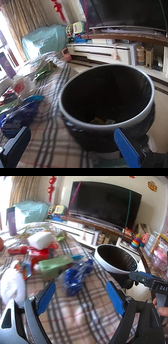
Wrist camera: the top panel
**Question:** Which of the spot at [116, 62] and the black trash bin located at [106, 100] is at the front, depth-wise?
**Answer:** black trash bin located at [106, 100]

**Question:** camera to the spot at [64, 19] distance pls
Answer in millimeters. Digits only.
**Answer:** 1752

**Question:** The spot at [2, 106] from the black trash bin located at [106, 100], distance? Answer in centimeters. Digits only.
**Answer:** 31.4

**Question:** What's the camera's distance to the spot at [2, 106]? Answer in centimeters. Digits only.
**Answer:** 21.5

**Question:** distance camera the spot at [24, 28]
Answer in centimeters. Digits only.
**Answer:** 199.6

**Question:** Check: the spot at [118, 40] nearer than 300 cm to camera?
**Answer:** Yes

